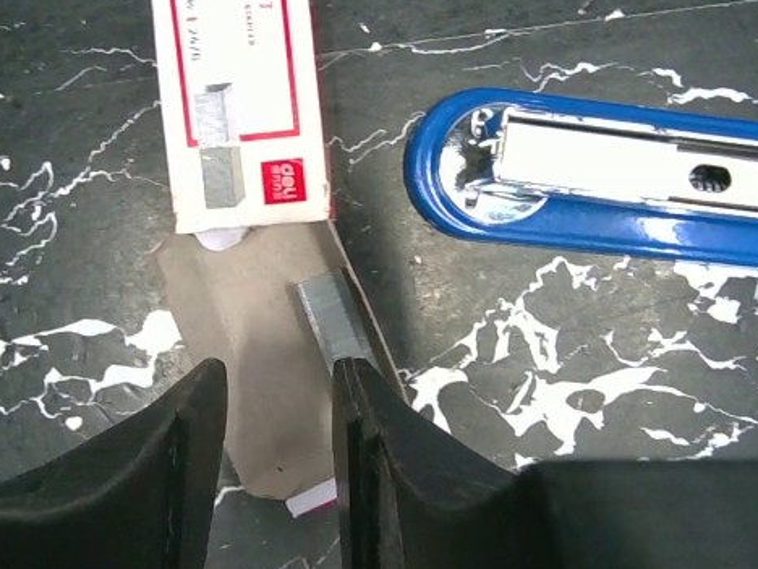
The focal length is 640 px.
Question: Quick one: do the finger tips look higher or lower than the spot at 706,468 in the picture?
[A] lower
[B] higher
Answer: [B]

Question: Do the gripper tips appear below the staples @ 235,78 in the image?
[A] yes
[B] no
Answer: [A]

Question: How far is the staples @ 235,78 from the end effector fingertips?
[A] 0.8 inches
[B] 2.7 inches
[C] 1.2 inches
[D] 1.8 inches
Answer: [B]

